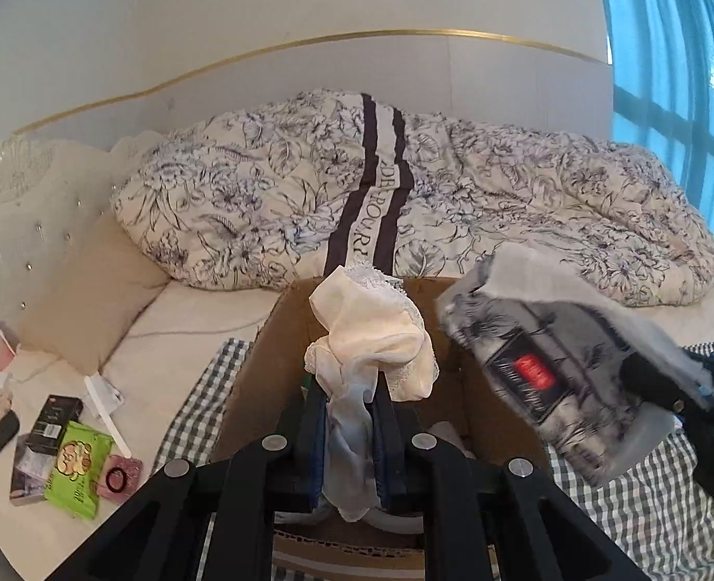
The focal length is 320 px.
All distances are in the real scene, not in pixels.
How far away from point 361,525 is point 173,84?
166.6 centimetres

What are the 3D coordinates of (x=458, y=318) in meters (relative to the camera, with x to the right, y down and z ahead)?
(0.043, 0.012, 0.132)

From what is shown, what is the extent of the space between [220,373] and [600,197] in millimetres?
890

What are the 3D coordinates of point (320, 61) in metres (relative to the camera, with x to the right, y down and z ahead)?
(-0.131, -0.876, 0.989)

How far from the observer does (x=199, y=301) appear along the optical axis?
0.608 metres

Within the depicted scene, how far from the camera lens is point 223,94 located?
109.0 centimetres

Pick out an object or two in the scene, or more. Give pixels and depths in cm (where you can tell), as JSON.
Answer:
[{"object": "open cardboard box", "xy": [275, 329], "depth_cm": 30.8}, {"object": "green pack", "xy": [78, 464]}, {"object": "floral duvet", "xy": [462, 204], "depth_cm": 70.6}, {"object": "cream lace-edged cloth", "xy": [374, 339]}]

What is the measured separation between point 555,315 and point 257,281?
0.552 m

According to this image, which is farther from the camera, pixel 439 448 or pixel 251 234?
pixel 251 234

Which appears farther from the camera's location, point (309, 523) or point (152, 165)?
point (152, 165)

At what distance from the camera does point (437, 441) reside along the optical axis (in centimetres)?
7.7

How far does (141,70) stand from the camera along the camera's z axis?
3.309 feet

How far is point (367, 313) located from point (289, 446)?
5.2cm

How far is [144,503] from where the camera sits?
4.7cm

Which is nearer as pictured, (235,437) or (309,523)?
(235,437)

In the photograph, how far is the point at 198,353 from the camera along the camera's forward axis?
1.572 ft

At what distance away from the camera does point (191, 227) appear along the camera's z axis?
61.6cm

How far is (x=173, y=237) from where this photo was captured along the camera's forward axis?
1.998 ft
